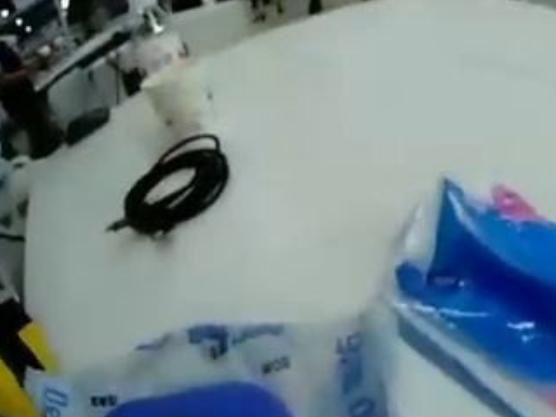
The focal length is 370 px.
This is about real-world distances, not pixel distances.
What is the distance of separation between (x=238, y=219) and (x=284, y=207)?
3.3 centimetres

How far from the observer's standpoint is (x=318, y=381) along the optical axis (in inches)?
5.62

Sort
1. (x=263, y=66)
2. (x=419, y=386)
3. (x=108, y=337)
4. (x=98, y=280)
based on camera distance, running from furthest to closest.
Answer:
(x=263, y=66) → (x=98, y=280) → (x=108, y=337) → (x=419, y=386)

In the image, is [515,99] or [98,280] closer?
[98,280]

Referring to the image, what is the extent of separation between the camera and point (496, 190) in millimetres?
188

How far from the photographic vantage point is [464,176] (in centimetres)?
22.7

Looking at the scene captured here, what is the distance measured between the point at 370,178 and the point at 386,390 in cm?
16.4

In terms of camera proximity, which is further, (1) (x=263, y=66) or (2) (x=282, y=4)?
(2) (x=282, y=4)

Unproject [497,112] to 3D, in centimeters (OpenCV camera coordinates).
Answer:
(19.0, -9.6, 28.5)

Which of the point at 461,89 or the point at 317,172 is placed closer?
the point at 317,172

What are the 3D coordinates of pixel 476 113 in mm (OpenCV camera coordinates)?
(170, -91, 289)

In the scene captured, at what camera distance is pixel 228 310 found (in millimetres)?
199

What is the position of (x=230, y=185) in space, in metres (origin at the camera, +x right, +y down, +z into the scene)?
(-0.039, -0.019, 0.299)

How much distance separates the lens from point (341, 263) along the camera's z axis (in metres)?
0.199

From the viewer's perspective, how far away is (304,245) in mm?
219

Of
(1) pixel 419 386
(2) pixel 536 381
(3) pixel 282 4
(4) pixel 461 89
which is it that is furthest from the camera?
(3) pixel 282 4

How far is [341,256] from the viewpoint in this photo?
0.204 m

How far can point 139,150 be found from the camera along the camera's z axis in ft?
1.425

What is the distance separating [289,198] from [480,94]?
225 millimetres

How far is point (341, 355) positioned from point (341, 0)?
5081 mm

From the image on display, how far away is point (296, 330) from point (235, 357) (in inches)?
1.29

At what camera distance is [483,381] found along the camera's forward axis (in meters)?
0.118

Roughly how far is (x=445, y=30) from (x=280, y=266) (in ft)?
1.774
